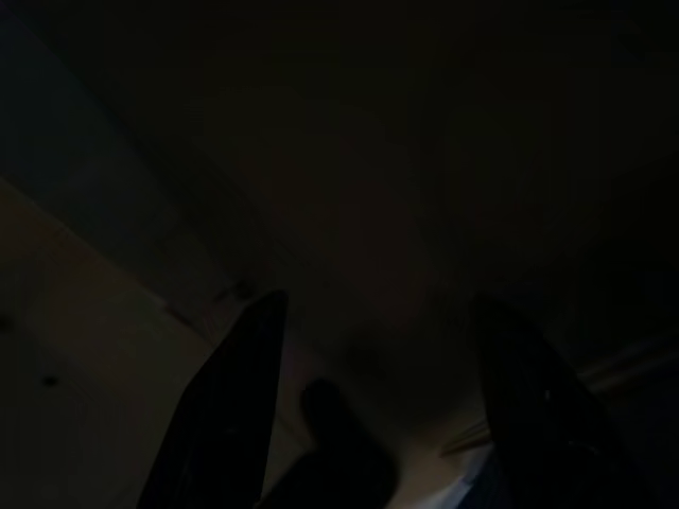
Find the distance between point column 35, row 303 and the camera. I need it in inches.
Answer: 35.0 inches
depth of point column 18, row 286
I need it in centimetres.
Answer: 90.7 centimetres
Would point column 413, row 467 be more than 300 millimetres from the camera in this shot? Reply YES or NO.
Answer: YES
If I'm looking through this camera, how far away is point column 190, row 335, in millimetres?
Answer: 796 millimetres
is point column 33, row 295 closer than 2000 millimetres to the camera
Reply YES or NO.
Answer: YES
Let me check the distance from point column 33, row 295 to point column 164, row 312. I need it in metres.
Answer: 0.314 metres
